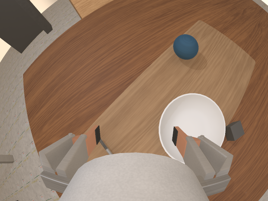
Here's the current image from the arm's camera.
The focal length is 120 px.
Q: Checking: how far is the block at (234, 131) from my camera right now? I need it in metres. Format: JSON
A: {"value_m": 0.20}
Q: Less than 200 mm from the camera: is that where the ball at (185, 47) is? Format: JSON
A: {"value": false}
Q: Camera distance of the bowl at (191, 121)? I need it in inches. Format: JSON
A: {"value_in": 10}
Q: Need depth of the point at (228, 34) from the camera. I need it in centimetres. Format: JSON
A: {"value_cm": 30}
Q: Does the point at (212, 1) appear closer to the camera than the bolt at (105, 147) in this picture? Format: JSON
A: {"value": false}
